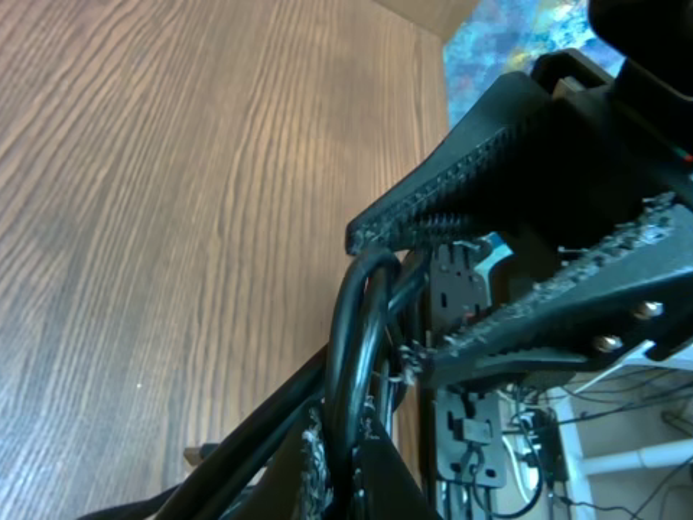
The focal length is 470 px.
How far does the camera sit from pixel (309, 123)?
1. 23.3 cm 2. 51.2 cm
2
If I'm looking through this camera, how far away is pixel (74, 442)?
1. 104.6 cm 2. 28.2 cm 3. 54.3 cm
2
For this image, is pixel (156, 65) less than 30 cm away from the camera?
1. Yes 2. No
2
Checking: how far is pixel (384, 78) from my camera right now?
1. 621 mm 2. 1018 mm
1
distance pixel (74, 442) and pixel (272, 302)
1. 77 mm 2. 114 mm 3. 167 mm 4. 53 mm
3
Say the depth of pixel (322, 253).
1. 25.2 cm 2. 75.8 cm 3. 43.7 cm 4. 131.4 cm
3
